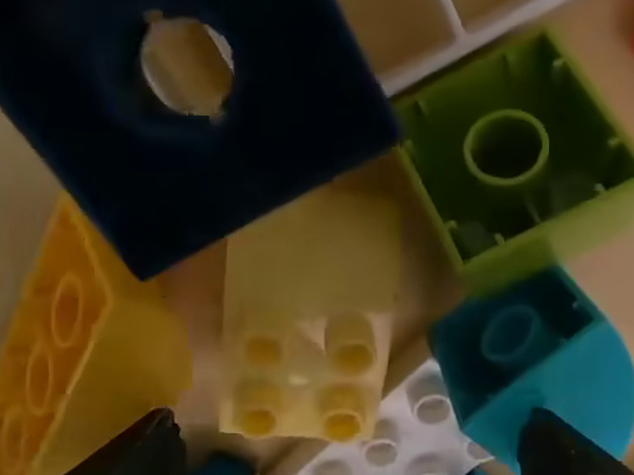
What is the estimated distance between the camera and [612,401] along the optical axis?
0.094 metres

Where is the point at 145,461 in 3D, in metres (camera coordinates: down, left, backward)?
(0.033, 0.025, -0.080)

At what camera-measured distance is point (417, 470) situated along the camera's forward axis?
0.127 m

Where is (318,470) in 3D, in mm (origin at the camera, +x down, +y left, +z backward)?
(55, 0, -127)

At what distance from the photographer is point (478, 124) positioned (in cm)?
8.8

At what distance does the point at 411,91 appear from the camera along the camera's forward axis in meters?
0.096

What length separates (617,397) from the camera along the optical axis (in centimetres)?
9.4

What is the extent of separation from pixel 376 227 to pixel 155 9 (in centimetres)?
6.3

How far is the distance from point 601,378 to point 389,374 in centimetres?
4.8

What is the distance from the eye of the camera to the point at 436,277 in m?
0.117

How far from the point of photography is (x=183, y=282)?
0.388 ft

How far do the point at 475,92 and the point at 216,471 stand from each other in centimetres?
10.8

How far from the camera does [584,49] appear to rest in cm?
9.8

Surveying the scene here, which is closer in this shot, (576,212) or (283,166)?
(283,166)

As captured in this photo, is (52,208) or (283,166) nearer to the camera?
(283,166)

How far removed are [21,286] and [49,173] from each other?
0.028 meters

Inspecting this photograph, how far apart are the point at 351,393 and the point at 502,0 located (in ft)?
0.254

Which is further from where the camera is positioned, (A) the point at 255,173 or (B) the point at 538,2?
(B) the point at 538,2

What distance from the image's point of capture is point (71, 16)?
51 millimetres

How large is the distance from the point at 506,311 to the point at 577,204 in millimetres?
30

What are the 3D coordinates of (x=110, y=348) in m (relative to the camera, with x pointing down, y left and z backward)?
(0.018, 0.033, -0.089)

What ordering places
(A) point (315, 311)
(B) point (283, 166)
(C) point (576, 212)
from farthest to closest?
(A) point (315, 311)
(C) point (576, 212)
(B) point (283, 166)

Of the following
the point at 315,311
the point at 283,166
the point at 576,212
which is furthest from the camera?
the point at 315,311
